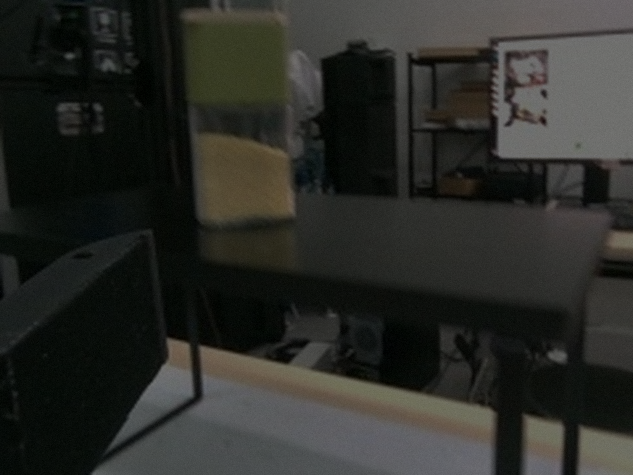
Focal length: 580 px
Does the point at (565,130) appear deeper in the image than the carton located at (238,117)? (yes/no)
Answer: yes
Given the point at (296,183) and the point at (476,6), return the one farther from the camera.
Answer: point at (476,6)
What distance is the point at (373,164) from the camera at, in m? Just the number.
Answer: 2.60
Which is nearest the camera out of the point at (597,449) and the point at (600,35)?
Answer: point at (597,449)
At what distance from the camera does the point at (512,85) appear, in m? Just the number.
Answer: 1.58
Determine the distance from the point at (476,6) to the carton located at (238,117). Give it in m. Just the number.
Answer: 3.07
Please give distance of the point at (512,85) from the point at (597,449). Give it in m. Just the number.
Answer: 1.32
